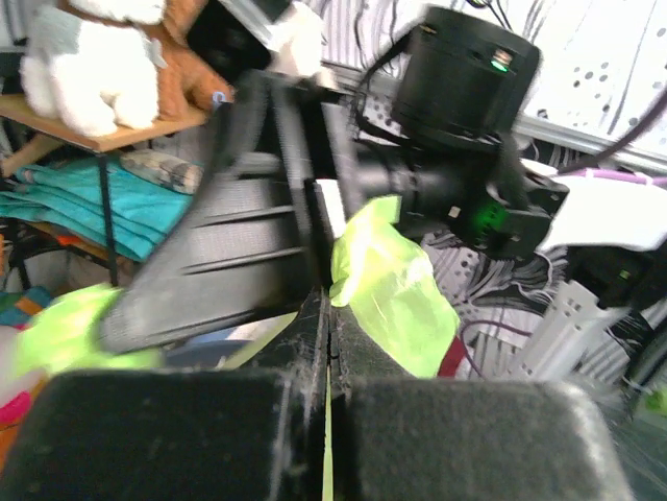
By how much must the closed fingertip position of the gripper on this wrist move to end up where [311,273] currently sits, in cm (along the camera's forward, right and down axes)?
(2.1, -0.8, -0.8)

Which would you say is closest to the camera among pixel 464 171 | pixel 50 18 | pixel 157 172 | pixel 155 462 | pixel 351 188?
pixel 155 462

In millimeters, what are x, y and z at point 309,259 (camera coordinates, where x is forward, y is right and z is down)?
(171, -10, 1)

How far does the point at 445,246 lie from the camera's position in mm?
861

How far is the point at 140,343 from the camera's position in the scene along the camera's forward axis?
0.13 metres

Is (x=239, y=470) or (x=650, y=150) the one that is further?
(x=650, y=150)

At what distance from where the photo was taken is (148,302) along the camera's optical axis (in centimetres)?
13.5

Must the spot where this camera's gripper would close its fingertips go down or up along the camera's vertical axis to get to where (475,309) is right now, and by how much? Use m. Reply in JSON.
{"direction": "down", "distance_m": 0.100}

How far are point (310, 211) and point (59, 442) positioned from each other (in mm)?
145

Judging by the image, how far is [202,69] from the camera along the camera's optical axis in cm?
60.4

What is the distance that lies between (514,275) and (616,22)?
17.61 inches

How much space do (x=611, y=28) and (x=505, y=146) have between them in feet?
1.84

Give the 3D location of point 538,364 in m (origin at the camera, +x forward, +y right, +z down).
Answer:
(0.569, 0.288, 0.152)

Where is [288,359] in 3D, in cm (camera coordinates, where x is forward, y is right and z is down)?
(8.6, -1.0, 2.2)

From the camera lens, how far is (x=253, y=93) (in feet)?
0.58

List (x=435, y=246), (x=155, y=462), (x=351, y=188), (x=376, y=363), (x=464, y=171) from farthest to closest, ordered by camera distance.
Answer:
(x=435, y=246), (x=464, y=171), (x=351, y=188), (x=376, y=363), (x=155, y=462)

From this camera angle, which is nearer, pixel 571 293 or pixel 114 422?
pixel 114 422

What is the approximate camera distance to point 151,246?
0.55 meters

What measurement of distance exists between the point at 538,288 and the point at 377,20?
1.958 ft

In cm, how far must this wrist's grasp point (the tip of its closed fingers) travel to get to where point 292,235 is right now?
3.6

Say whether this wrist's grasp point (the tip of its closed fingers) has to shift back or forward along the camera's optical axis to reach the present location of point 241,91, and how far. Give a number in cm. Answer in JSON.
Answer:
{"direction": "forward", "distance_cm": 3.0}

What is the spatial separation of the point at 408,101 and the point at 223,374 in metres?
0.21

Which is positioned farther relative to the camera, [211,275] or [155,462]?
[211,275]

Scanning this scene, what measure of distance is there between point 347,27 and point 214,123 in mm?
681

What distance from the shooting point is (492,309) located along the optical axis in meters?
0.88

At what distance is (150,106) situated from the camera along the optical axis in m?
0.53

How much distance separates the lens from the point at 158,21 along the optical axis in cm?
51.2
